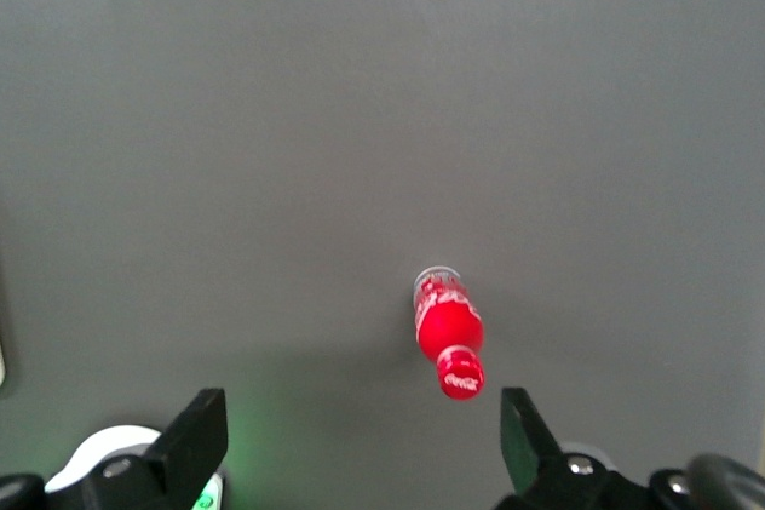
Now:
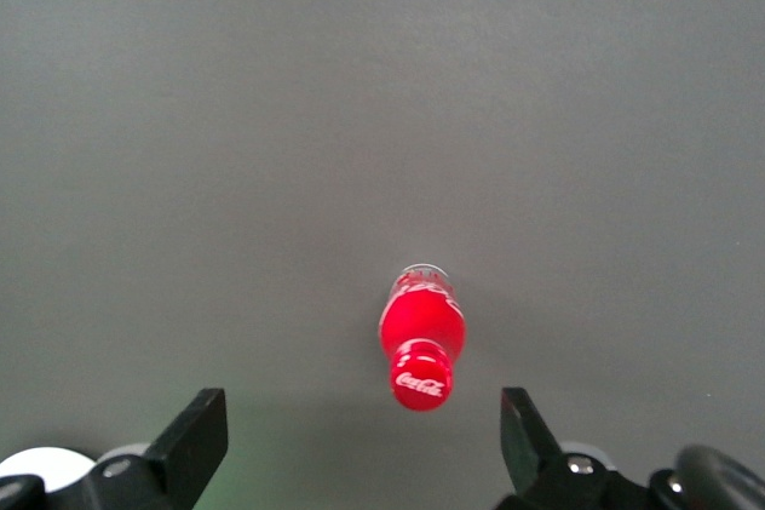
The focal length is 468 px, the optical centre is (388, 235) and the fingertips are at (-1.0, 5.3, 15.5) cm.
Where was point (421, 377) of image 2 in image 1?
[462, 376]
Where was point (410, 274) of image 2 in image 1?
[432, 279]
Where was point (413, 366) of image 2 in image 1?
[456, 369]
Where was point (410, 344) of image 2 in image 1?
[450, 352]
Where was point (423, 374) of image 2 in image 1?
[463, 374]
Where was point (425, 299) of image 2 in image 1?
[454, 311]
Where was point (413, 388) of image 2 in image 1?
[457, 385]
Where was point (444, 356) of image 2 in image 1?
[475, 358]
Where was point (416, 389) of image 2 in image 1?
[459, 385]
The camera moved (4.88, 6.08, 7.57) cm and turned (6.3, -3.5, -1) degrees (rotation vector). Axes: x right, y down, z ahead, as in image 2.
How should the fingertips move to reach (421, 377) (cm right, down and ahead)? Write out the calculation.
Match in image 1: (462, 376)
Lens distortion: small
Corrected for the turn = (462, 376) rotated by (-6.3, 3.5, 1) degrees = (492, 438)
Shift in x = 492 - 421 = 71 px
Pixels from centre = 492 - 388 = 104 px
Depth = (focal length * move right - pixels from centre * move ahead) / shift = (468 * 4.88 - 104 * 7.57) / 71 = (2283.84 - 787.28) / 71 = 1496.56 / 71 = 21.1 cm
Right of the camera = (x - centre x) * depth / focal length = (421 - 388) * 21.1 / 468 = 1.5 cm
Down from the camera = (y - centre y) * depth / focal length = (377 - 235) * 21.1 / 468 = 6.4 cm
Offset = (right, down, depth) - fingertips = (1.5, 6.4, 21.1) - (-1.0, 5.3, 15.5) = (2.5, 1.1, 5.6) cm
Between the fingers? no
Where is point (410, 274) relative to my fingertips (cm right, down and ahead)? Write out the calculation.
Match in image 1: (432, 279)
Lens distortion: small
Corrected for the turn = (432, 279) rotated by (-6.3, 3.5, 1) degrees = (461, 333)
Shift in y = 333 - 274 = 59 px
Pixels from centre = 333 - 235 = 98 px
Depth = (focal length * move down - pixels from centre * move ahead) / shift = (468 * 6.08 - 98 * 7.57) / 59 = (2845.44 - 741.86) / 59 = 2103.58 / 59 = 35.7 cm
Right of the camera = (x - centre x) * depth / focal length = (410 - 388) * 35.7 / 468 = 1.7 cm
Down from the camera = (y - centre y) * depth / focal length = (274 - 235) * 35.7 / 468 = 3.0 cm
Offset = (right, down, depth) - fingertips = (1.7, 3.0, 35.7) - (-1.0, 5.3, 15.5) = (2.7, -2.3, 20.2) cm
Between the fingers? no
